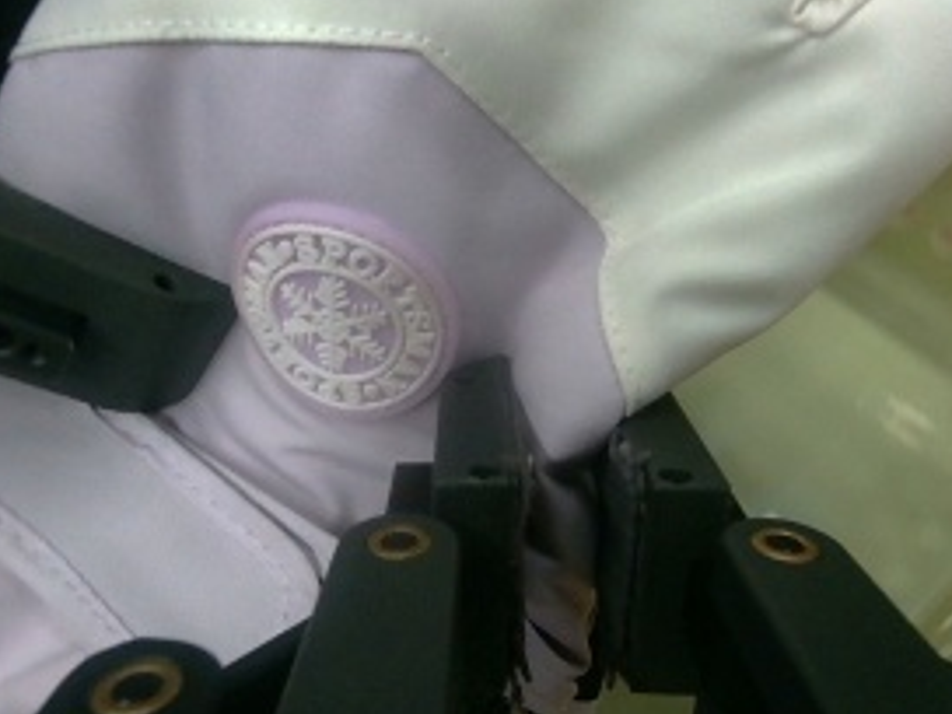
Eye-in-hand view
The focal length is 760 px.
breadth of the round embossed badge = 2.6 cm
